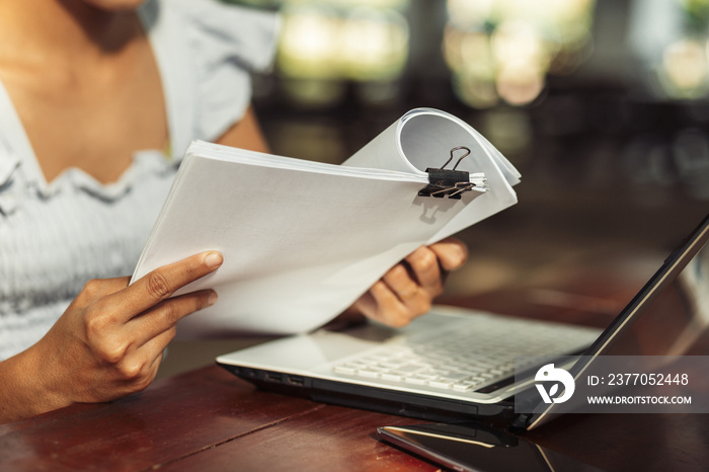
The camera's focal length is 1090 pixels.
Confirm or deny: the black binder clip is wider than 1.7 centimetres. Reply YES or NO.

YES

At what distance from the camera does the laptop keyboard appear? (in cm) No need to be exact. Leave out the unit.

89

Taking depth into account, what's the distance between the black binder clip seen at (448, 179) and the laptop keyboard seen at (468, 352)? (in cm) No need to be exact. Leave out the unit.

19

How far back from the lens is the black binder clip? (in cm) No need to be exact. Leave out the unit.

76

